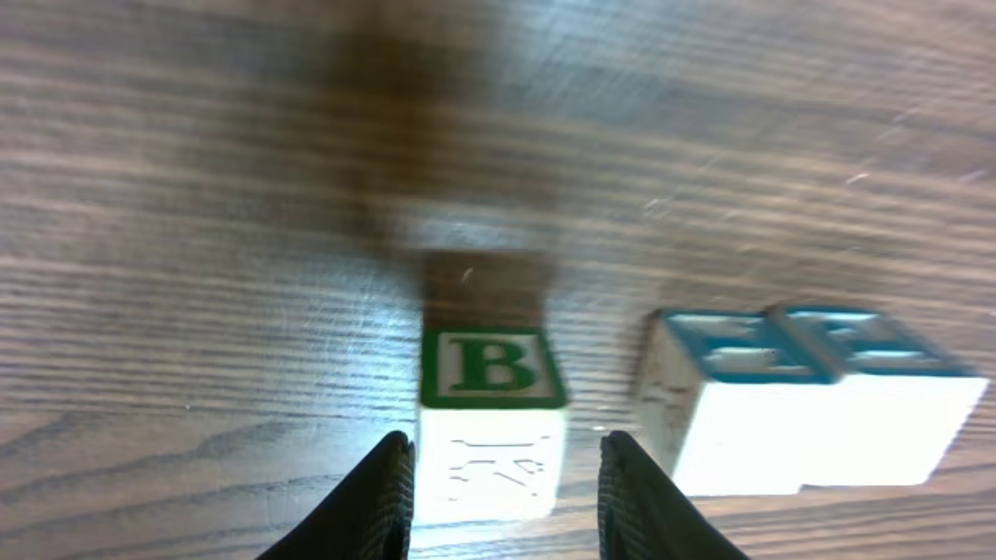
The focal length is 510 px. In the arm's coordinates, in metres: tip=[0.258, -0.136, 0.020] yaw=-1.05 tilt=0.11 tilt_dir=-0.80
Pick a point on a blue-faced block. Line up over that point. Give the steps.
Blue-faced block: at (908, 394)
Spot straight below the gripper: (494, 451)
Offset right in the image ≈ 0.086 m
Offset up in the image ≈ 0.007 m
Image right, in the arm's axes = (cos(yaw), sin(yaw)) = (cos(-1.05), sin(-1.05)) = (0.498, -0.867)
Image up, in the arm's axes = (-sin(yaw), cos(yaw)) = (0.867, 0.498)
Move = offset right · image right + offset up · image up = 0.086 · (0.498, -0.867) + 0.007 · (0.867, 0.498) = (0.049, -0.071) m
Goal = tip + move = (0.258, -0.136) + (0.049, -0.071) = (0.307, -0.207) m
Length of the move = √(0.049² + (-0.071)²) = 0.086 m
Lined up already (within 0.02 m)? 0.086 ≥ 0.02, so no
